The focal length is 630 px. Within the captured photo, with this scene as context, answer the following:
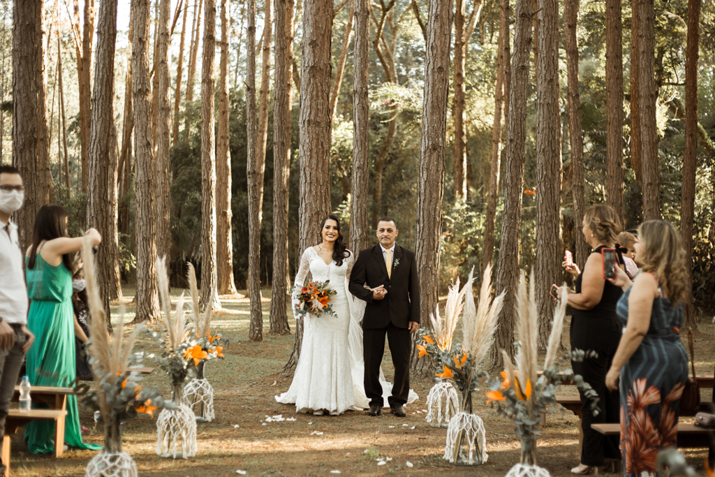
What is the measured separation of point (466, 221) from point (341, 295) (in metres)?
15.1

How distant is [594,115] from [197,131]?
17.4 m

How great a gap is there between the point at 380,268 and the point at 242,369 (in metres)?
4.32

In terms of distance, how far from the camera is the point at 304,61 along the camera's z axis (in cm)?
927

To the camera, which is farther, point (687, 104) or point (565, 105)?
point (565, 105)

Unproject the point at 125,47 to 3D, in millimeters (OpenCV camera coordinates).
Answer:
(-13077, -10776, 35531)

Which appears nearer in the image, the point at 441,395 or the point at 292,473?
the point at 292,473

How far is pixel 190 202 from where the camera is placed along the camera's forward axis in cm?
2795

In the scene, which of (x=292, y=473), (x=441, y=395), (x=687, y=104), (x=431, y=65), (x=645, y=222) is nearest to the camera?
(x=645, y=222)

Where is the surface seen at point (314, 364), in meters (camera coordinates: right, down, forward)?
(-0.49, 1.45, 7.27)

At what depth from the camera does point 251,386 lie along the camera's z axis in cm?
911

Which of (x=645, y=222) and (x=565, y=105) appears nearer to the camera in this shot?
(x=645, y=222)

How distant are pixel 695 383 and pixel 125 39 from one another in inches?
1582

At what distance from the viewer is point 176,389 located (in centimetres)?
564

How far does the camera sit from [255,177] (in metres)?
16.2

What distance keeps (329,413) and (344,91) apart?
28.1 metres

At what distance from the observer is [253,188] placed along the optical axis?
51.8 ft

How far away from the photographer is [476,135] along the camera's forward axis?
92.4ft

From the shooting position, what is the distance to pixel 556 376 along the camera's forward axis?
3.94 m

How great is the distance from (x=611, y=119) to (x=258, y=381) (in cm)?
990

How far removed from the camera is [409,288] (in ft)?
24.1

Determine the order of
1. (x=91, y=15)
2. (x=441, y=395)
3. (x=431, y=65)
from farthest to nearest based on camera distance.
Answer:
(x=91, y=15) → (x=431, y=65) → (x=441, y=395)

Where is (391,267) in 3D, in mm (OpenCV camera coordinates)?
(393, 333, 7328)
